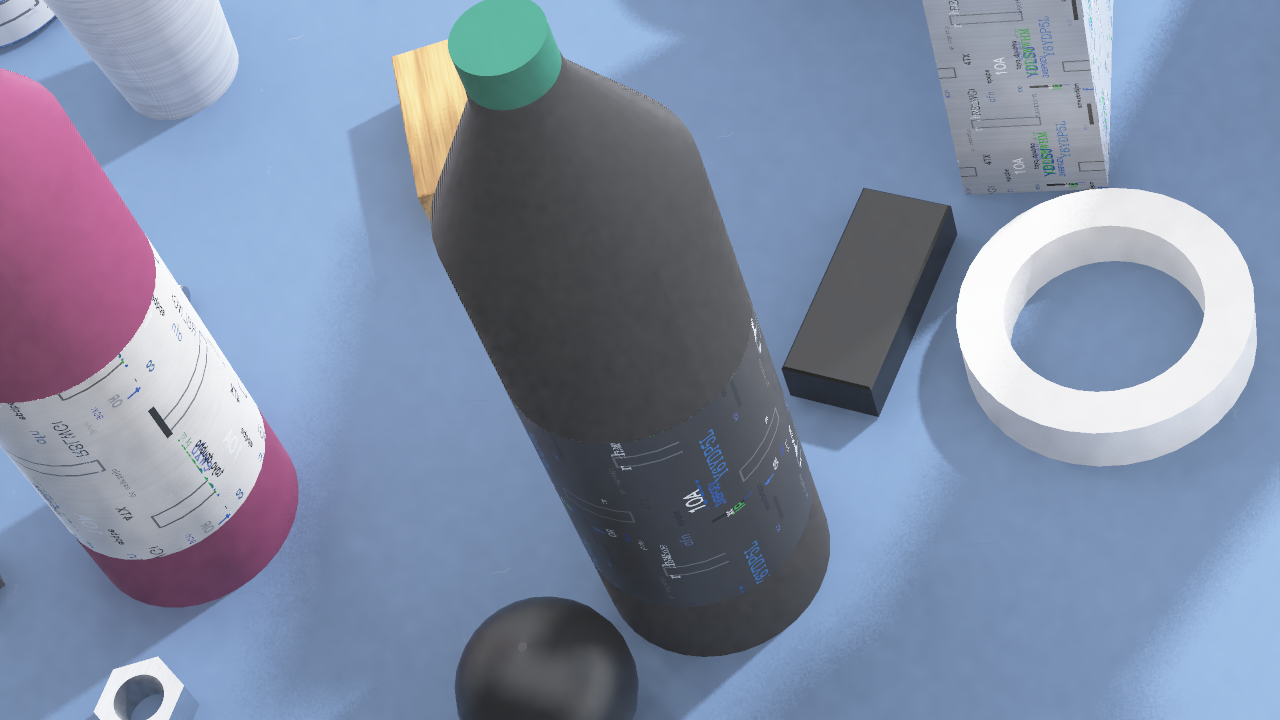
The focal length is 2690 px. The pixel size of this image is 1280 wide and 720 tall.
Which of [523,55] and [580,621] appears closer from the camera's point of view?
[523,55]

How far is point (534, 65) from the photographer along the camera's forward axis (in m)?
0.77

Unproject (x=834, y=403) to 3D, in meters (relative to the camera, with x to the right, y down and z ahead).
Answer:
(0.076, 0.017, 1.050)

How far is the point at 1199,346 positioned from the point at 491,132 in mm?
334

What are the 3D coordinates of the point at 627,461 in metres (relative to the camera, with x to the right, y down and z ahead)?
(-0.004, 0.034, 0.888)

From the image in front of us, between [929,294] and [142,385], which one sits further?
[929,294]

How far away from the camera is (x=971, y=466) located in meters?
1.02

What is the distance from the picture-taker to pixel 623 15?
1.19 metres

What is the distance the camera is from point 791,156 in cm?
112.5

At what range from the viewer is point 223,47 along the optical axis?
120.7 cm

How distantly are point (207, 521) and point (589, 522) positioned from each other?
17.5cm

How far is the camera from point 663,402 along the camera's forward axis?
86.5 centimetres

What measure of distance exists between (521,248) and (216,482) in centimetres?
26.2

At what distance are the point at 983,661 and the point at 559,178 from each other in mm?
287

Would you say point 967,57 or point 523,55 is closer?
point 523,55

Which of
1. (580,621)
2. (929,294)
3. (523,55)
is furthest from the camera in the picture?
(929,294)

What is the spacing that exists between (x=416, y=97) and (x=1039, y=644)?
368 millimetres

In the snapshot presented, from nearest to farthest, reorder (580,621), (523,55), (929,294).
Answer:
(523,55), (580,621), (929,294)

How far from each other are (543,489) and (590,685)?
0.440 feet

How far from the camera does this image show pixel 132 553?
3.399 feet

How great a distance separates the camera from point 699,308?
0.85 m

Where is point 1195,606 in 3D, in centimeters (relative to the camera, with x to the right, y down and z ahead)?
(20.1, 8.9, 97.0)

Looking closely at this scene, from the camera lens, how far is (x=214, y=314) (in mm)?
1150
